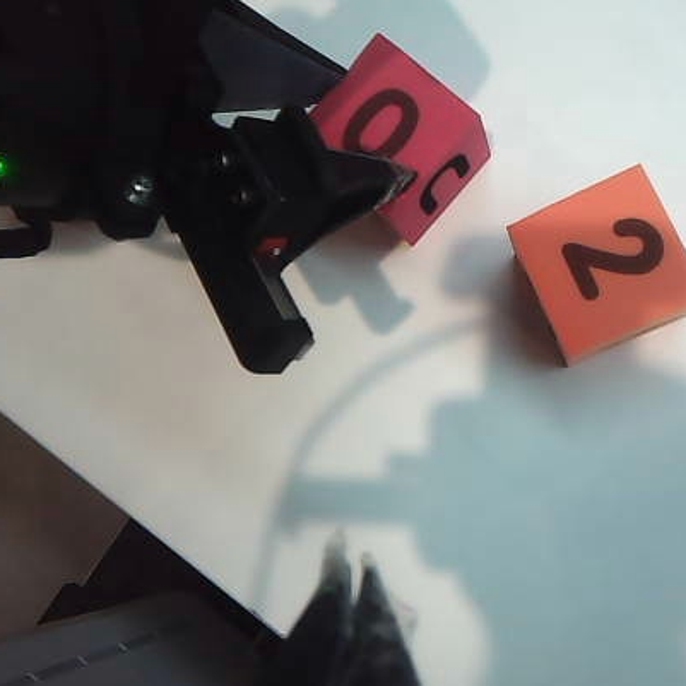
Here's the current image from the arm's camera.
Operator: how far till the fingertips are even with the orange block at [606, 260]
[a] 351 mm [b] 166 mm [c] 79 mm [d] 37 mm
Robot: [b]
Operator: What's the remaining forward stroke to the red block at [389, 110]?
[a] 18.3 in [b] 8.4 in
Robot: [b]
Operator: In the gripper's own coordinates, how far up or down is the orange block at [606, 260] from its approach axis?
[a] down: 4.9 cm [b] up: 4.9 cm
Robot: [a]
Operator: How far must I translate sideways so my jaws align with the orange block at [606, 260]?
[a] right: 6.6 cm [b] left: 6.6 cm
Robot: [a]
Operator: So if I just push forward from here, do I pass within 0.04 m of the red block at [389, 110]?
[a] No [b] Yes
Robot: [b]
